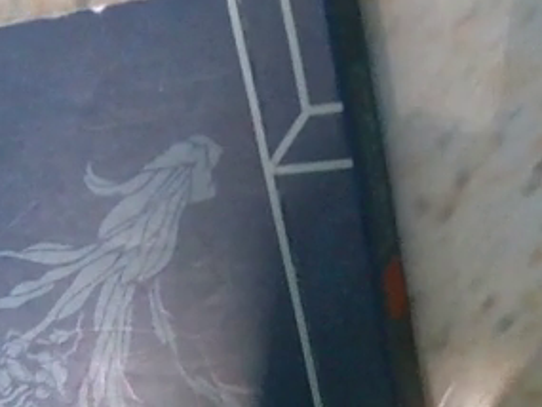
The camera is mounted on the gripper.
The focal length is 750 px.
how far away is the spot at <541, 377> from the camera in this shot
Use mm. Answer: The spot at <541, 377> sits 81 millimetres from the camera.
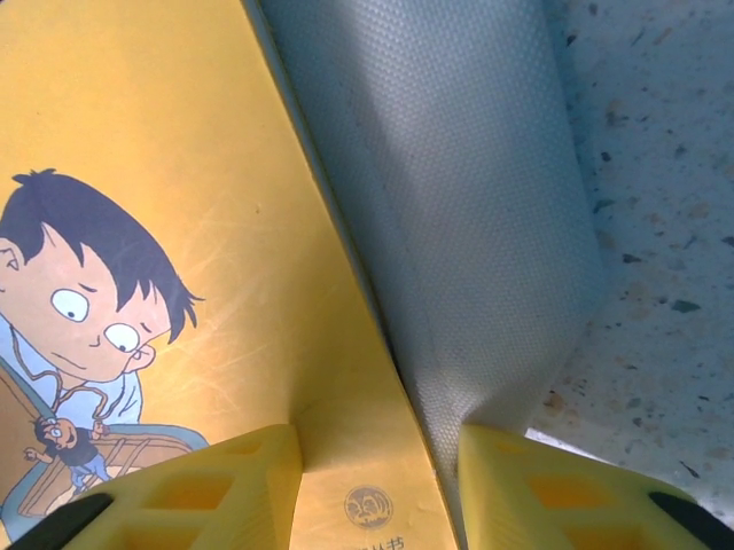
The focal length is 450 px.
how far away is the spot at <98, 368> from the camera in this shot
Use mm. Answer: The spot at <98, 368> sits 104 millimetres from the camera.
